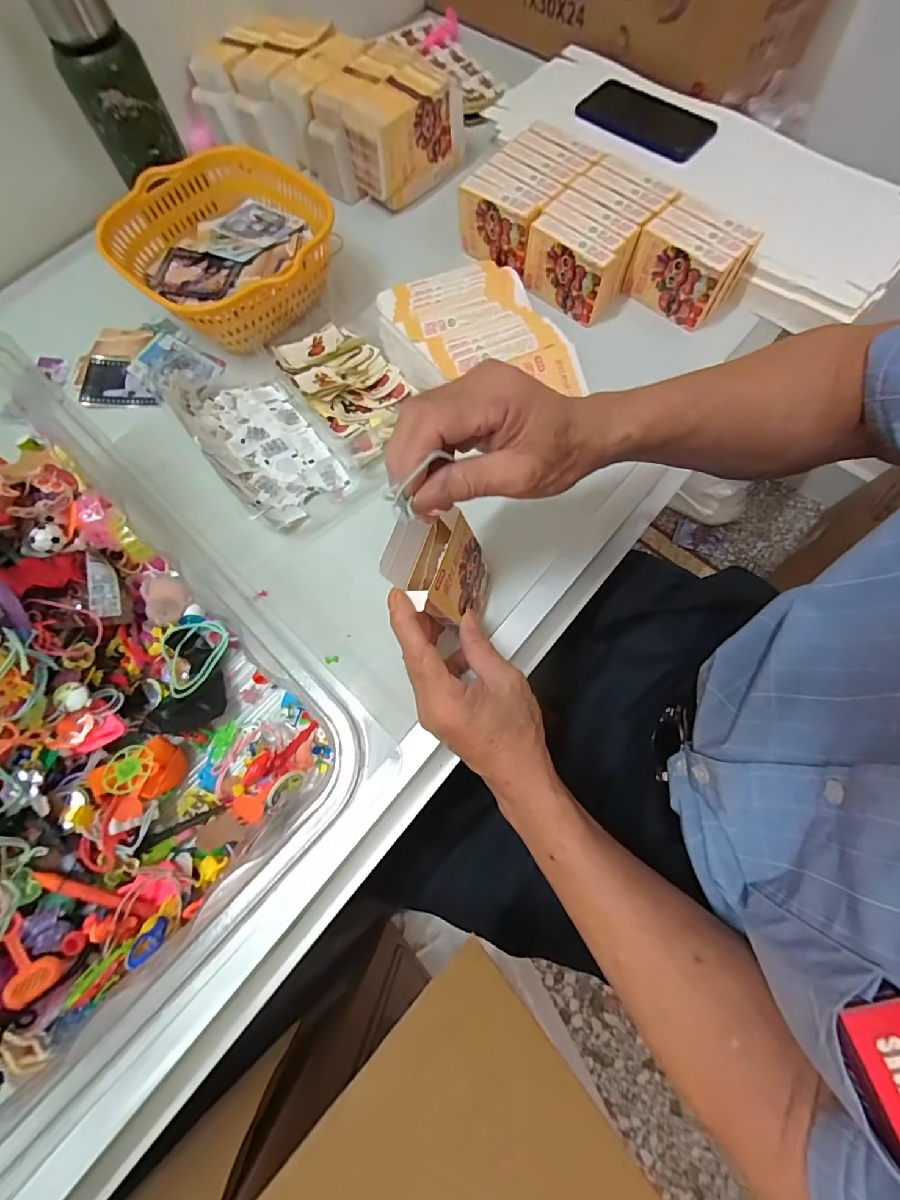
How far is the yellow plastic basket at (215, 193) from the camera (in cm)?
46.2
